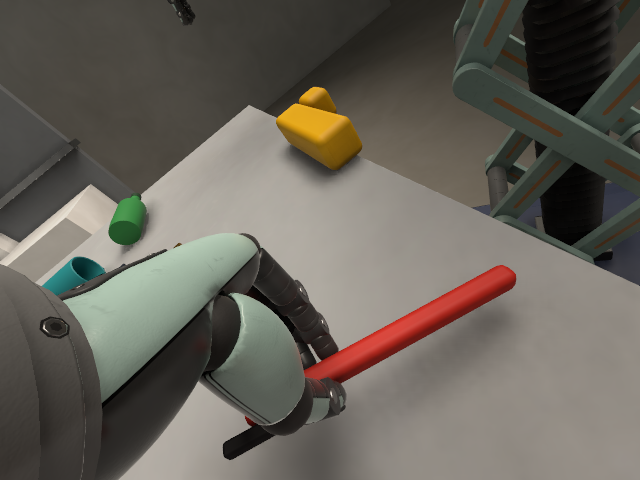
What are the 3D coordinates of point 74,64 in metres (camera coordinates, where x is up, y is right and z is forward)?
(2.066, -2.890, 3.451)

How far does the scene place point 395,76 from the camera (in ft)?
8.893

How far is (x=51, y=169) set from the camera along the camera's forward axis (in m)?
2.552

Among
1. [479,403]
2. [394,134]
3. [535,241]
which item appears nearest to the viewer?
[479,403]

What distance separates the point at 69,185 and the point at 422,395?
344.6cm

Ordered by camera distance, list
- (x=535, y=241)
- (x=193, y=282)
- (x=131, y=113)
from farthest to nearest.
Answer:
(x=131, y=113) > (x=535, y=241) > (x=193, y=282)

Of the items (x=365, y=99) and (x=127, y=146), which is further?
(x=127, y=146)

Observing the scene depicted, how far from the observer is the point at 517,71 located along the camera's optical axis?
0.642 m

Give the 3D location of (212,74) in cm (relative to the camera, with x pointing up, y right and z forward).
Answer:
(227.3, -147.6, 402.7)

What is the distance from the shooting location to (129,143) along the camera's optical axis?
4.017 metres

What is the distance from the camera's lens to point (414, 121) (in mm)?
2046

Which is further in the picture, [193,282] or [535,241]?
[535,241]

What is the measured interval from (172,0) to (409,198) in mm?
663

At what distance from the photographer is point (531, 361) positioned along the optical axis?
0.567ft

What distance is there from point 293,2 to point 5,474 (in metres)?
5.165

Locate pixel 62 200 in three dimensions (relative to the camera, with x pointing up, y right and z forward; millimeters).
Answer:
(362, -2359, 2686)

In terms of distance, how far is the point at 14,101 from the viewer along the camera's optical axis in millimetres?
2272

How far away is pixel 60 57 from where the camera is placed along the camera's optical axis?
11.087 feet

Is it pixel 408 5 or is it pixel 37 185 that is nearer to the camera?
pixel 37 185

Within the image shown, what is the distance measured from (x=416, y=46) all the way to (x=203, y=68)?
2766 millimetres

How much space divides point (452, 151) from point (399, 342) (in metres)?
1.719

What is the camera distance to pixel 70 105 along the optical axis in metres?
3.602

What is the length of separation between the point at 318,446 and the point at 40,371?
0.210 meters
